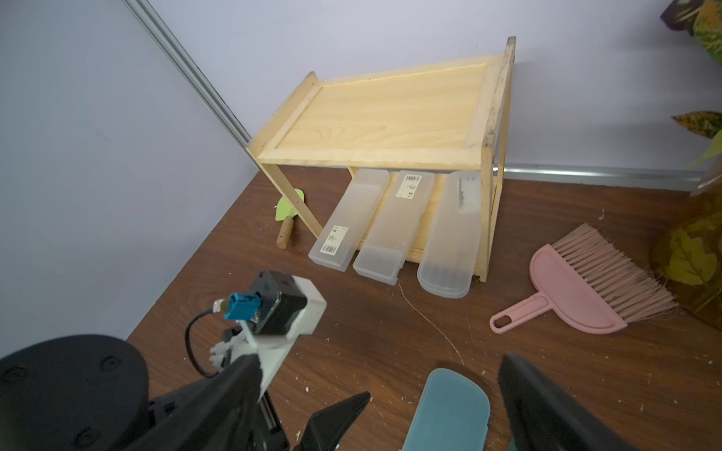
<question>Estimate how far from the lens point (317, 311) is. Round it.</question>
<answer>18 cm</answer>
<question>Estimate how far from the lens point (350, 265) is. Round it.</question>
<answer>47 cm</answer>
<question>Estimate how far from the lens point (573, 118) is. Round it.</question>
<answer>39 cm</answer>
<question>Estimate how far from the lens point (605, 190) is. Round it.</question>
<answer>38 cm</answer>
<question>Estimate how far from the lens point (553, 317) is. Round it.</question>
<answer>32 cm</answer>
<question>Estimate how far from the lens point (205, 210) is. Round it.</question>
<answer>73 cm</answer>
